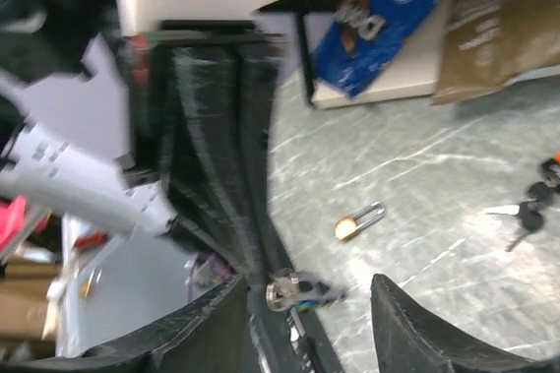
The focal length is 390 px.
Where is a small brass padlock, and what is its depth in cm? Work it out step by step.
Pixel: (348, 226)
Opposite edges: (335, 234), (384, 209)
Size in the image = sqrt((384 - 335)**2 + (234 - 209)**2) = 55 px
Actual size ~ 7.8 cm
Distance = focal length * actual size / size in the image = 390 * 7.8 / 55 = 55.3 cm
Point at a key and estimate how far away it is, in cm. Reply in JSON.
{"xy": [529, 218], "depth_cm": 42.3}
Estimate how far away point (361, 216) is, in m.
0.56
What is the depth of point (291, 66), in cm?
78.9
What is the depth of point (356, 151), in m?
0.61
